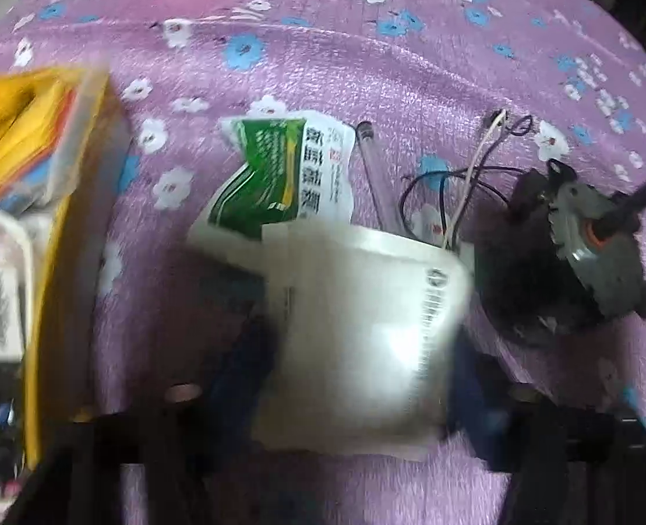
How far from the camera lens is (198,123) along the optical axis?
158 mm

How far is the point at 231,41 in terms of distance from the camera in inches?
6.30

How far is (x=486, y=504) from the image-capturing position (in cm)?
11.1

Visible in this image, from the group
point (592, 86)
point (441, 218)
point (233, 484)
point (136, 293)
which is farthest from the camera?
point (592, 86)

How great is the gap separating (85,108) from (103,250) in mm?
58

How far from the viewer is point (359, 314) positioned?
11.1 cm

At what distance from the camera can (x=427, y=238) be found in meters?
0.149

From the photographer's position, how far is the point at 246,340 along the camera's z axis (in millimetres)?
102

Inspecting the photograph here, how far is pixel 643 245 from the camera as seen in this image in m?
0.174

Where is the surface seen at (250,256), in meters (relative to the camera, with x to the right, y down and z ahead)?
(-0.026, -0.002, 0.127)

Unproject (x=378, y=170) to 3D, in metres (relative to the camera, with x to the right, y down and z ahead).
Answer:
(0.025, -0.042, 0.162)

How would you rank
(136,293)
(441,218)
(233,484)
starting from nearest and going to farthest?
(233,484), (136,293), (441,218)

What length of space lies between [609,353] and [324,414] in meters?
0.156

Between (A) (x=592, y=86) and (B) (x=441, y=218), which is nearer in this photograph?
(B) (x=441, y=218)

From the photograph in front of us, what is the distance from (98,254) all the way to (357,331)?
4.09 inches

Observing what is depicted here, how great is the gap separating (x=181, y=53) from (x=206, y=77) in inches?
0.87

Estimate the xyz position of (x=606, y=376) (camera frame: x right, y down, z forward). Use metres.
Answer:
(0.146, 0.065, 0.139)

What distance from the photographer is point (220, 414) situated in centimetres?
8.0

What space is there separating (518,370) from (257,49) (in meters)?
0.202

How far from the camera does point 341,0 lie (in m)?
0.215

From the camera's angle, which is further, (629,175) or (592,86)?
(592,86)

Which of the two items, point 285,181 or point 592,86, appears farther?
point 592,86

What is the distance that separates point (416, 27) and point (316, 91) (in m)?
0.116
